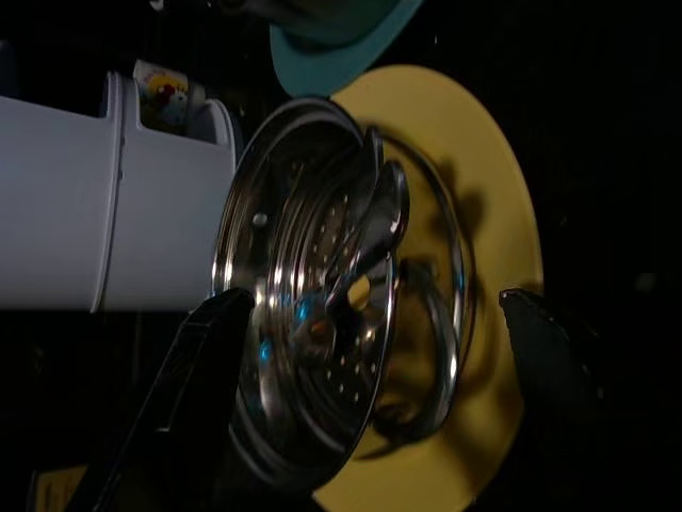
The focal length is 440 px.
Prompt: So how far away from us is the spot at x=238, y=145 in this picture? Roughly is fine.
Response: 0.40 m

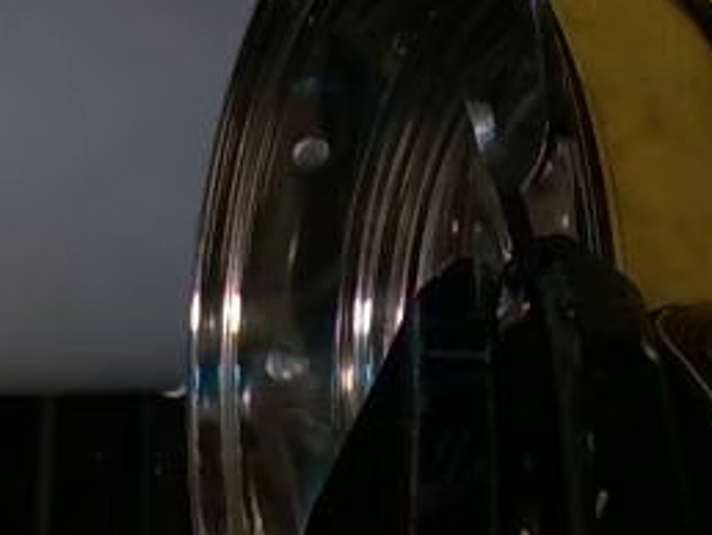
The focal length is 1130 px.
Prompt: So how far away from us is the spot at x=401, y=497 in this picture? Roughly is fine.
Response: 0.08 m

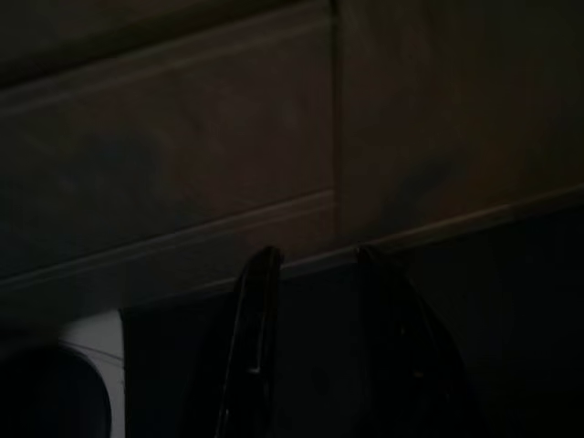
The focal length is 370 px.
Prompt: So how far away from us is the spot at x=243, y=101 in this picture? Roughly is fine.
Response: 0.29 m

